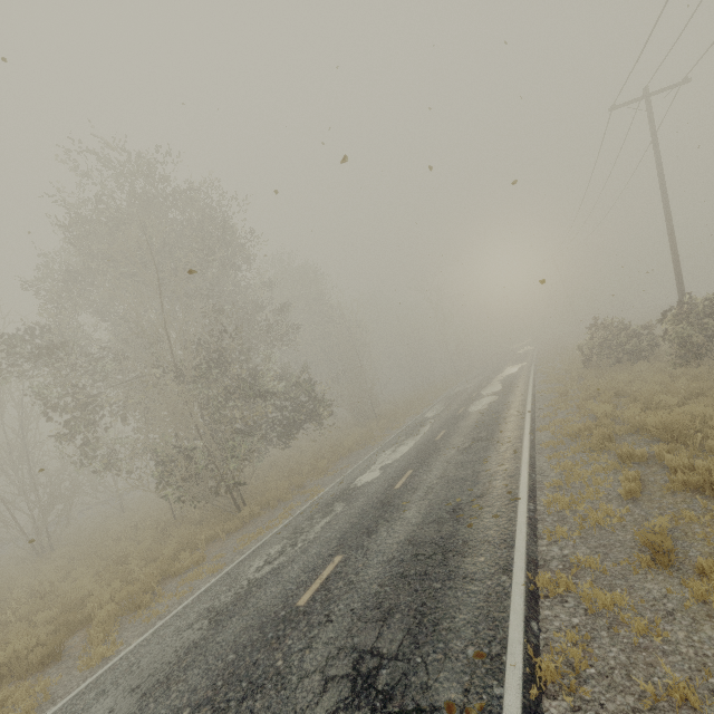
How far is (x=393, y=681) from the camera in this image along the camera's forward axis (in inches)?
165

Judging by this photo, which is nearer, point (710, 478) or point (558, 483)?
point (710, 478)

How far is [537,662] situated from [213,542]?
1130 centimetres

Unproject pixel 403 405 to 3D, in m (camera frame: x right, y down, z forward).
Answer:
(4.39, 4.60, 33.84)

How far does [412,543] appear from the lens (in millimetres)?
7164

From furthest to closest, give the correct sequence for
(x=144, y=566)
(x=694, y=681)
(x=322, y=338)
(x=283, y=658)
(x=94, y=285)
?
(x=322, y=338) → (x=94, y=285) → (x=144, y=566) → (x=283, y=658) → (x=694, y=681)

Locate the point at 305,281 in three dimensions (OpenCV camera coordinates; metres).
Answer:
(-4.86, -7.06, 33.47)

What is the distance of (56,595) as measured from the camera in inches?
478

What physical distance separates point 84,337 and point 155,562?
39.4 ft

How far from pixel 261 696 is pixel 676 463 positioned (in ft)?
26.6

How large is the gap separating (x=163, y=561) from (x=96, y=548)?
7.33 metres

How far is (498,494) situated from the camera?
325 inches

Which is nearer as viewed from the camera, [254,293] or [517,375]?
[254,293]

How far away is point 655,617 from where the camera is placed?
4.06 metres

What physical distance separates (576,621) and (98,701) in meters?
7.20

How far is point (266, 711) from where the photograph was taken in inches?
169

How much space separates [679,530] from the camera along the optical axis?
5.45 m

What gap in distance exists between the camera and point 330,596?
625 cm

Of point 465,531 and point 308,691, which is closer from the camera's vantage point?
point 308,691

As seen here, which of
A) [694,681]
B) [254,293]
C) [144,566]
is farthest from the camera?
[254,293]

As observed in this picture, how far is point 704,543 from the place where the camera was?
16.5ft

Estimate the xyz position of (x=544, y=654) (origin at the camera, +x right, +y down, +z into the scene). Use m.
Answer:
(2.01, 3.18, 3.82)
